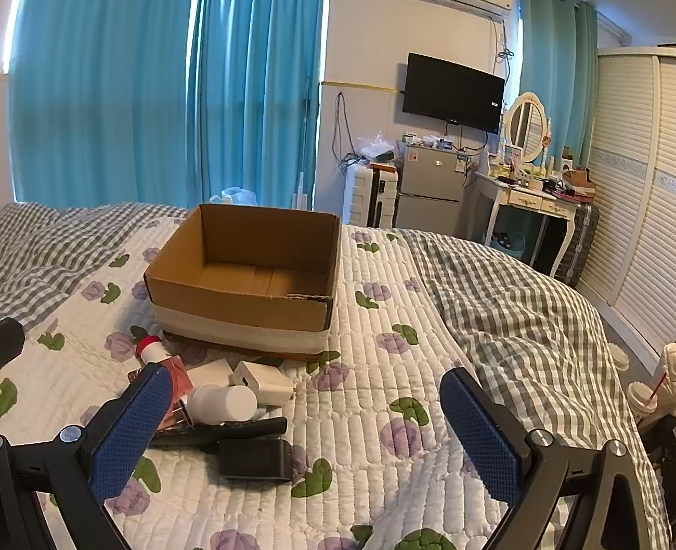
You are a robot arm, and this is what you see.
Give the 3D distance separating point <347, 230> and point <151, 84>.
1.58 meters
Tell me the distance between the camera and point <347, 230>.
0.65 meters
distance camera point <414, 165>
1.76 meters
